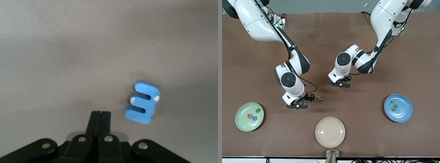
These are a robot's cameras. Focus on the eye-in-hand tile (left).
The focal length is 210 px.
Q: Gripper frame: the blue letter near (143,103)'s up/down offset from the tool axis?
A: Up: 15 mm.
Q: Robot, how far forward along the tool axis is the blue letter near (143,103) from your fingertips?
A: 23 mm.
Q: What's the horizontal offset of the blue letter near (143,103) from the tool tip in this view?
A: Right: 37 mm.
